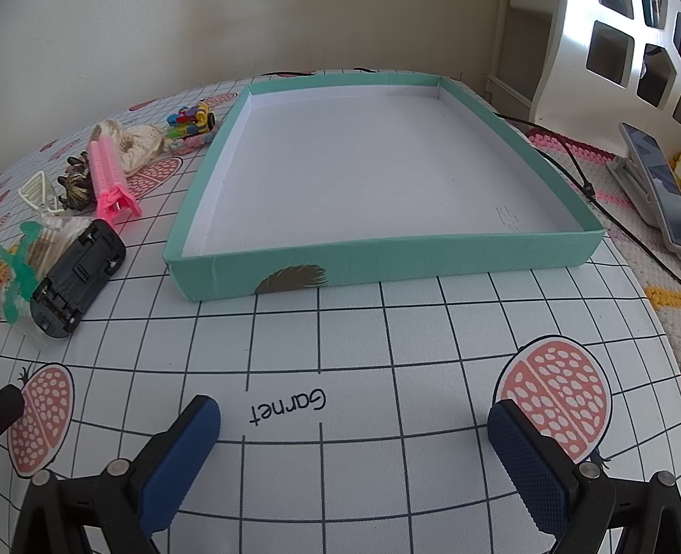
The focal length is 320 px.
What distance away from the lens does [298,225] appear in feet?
0.592

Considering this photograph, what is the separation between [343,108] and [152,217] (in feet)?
0.720

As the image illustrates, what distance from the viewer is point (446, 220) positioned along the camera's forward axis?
18.1 centimetres

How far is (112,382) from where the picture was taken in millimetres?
119

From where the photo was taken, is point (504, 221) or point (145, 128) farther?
point (145, 128)

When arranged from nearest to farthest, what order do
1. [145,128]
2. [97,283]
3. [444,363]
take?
1. [444,363]
2. [97,283]
3. [145,128]

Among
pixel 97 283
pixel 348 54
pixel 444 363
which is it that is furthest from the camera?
pixel 348 54

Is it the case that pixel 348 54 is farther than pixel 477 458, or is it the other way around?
pixel 348 54

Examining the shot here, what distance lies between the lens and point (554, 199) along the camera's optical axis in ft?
0.588

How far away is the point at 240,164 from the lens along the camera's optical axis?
9.17 inches

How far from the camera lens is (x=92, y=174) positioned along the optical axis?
0.633 ft

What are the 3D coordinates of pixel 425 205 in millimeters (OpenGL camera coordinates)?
(52, 45, -190)

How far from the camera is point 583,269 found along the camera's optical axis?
0.159 meters

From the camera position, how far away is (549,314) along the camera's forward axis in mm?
139

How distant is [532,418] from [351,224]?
0.135 metres

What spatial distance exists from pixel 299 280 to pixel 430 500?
0.105 m

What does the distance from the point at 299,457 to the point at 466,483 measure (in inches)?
2.44

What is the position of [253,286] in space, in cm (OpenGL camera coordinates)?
(-3.9, -0.4, -14.1)

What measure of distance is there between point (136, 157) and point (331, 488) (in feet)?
1.050

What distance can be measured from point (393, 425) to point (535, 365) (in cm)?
7.1

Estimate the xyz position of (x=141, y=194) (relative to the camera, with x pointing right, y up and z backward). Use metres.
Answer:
(-0.165, 0.072, -0.225)

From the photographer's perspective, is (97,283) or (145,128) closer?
(97,283)

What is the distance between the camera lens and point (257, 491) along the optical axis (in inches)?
3.63
